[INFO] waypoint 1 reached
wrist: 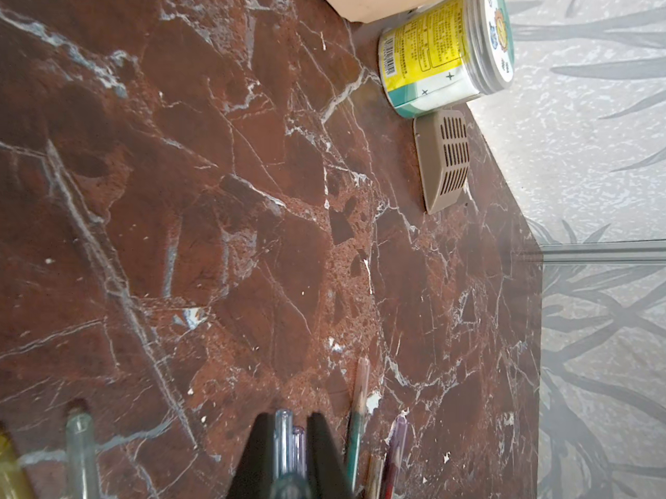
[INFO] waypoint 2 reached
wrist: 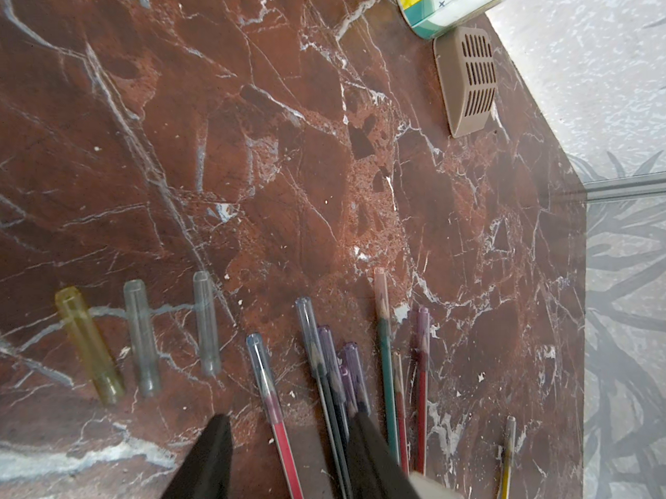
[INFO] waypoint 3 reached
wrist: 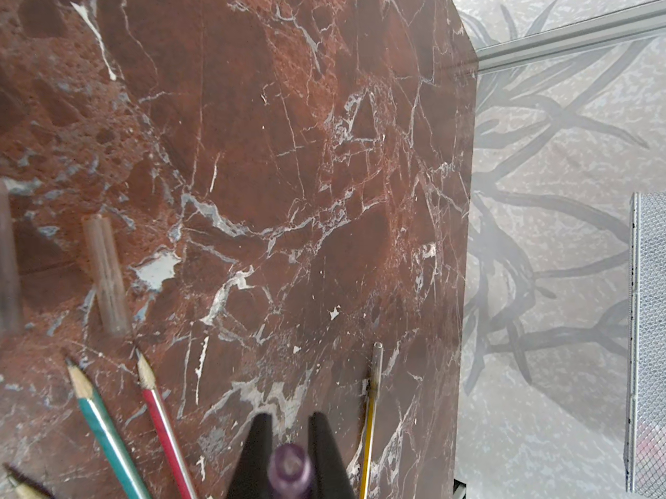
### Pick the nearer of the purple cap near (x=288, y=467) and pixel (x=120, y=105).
purple cap near (x=288, y=467)

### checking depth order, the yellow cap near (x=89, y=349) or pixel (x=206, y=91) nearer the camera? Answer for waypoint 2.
yellow cap near (x=89, y=349)

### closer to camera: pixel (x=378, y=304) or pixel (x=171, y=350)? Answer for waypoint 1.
pixel (x=171, y=350)

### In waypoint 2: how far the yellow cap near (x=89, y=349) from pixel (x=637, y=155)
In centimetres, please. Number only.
89.5

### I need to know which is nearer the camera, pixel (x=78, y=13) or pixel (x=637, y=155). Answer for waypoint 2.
pixel (x=78, y=13)

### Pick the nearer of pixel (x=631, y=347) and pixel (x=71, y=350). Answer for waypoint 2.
pixel (x=71, y=350)

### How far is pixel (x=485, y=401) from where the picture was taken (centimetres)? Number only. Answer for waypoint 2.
39.6

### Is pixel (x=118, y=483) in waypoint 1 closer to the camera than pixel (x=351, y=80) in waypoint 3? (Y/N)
Y.

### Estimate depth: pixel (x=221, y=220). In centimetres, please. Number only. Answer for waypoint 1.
17.8

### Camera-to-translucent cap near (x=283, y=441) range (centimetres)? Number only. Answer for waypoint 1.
8.1

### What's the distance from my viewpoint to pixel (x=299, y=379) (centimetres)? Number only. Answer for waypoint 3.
24.8

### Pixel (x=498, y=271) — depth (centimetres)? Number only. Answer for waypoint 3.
67.6

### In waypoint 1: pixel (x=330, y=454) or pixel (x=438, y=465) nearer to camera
pixel (x=330, y=454)

